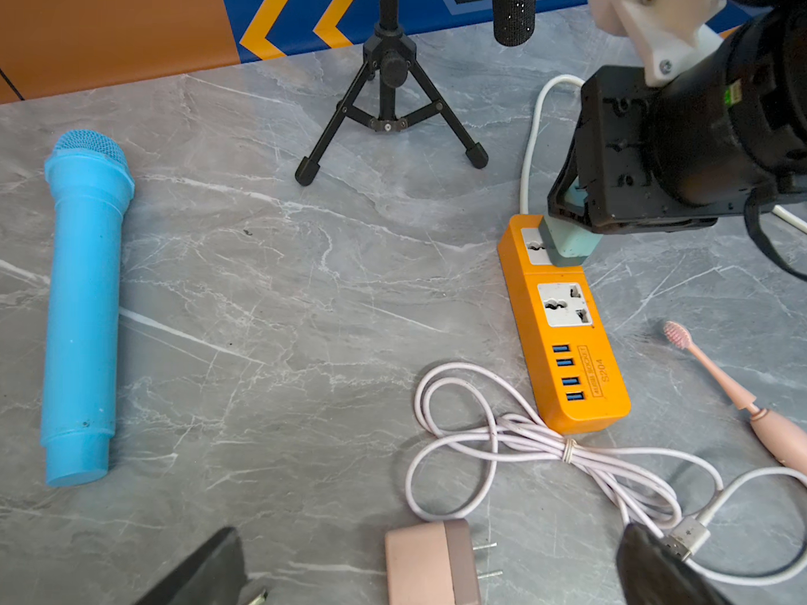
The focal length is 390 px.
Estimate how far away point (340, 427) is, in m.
0.248
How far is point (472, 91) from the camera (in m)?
0.433
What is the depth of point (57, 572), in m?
0.198
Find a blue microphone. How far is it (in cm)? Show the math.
Location: (88, 178)
Opposite edges: (85, 482), (90, 130)
Size in pixels = √((90 - 85)² + (482 - 130)²) = 352 px
Real size ≈ 22.9 cm
Distance = focal length · real size / size in pixels = 390 · 22.9 / 352 = 25.4 cm
